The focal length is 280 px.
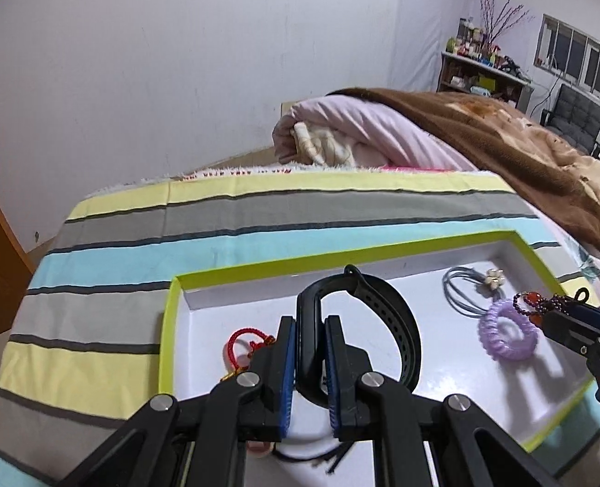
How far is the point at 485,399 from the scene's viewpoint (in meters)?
0.127

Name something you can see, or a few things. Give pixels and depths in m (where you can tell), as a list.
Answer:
- brown blanket [543,155]
- black fitness band [359,331]
- purple coil hair tie [507,334]
- pink quilt [359,128]: 0.497 m

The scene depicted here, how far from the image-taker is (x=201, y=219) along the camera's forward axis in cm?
24.4

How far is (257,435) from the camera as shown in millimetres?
62

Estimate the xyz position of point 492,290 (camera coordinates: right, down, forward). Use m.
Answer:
(0.155, 0.037, 0.188)

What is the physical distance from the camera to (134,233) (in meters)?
0.228

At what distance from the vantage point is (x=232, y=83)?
100.5cm

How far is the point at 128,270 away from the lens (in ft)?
0.647

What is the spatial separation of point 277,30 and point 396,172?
1.062 m

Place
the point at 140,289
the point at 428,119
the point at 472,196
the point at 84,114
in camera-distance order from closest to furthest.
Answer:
the point at 140,289 → the point at 472,196 → the point at 428,119 → the point at 84,114

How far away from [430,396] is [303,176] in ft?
0.784

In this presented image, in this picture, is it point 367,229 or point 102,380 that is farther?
point 367,229

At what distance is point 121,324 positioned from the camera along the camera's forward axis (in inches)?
6.35

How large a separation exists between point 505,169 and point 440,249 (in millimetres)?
454

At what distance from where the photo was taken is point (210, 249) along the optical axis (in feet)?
0.715

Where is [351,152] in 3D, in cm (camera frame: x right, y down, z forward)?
(9.7, -17.4, 51.9)

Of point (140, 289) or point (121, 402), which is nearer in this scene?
point (121, 402)

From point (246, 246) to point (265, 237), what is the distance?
0.018 meters
